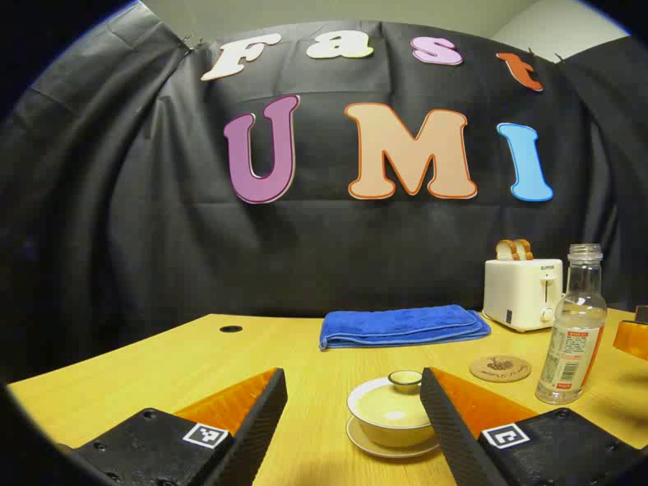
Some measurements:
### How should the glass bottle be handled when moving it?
Grip gently and keep upright

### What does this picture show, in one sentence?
A gripper with two orange-and-black fingers reaches over a wooden table holding a pale lidded cup, a folded blue towel, a toaster, a round coaster and a glass bottle, in front of a black curtain with colourful letters.

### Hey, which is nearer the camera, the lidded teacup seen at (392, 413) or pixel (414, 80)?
The lidded teacup seen at (392, 413).

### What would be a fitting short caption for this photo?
A robot gripper faces a tabletop scene beneath the words "Fast UMI".

